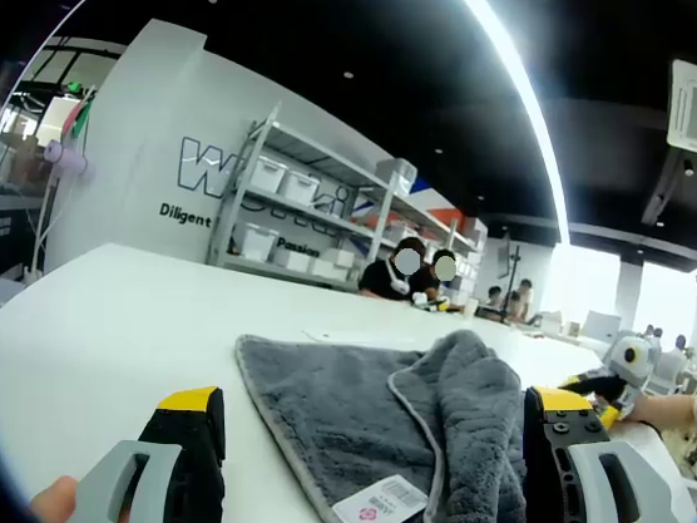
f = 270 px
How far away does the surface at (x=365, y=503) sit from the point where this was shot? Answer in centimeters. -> 10.4
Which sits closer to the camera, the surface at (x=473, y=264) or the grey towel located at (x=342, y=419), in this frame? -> grey towel located at (x=342, y=419)
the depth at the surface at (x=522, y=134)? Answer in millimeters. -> 2409
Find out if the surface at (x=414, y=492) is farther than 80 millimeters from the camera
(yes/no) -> yes
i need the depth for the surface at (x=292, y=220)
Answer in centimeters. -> 289.2
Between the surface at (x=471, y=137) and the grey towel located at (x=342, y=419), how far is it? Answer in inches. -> 138.1
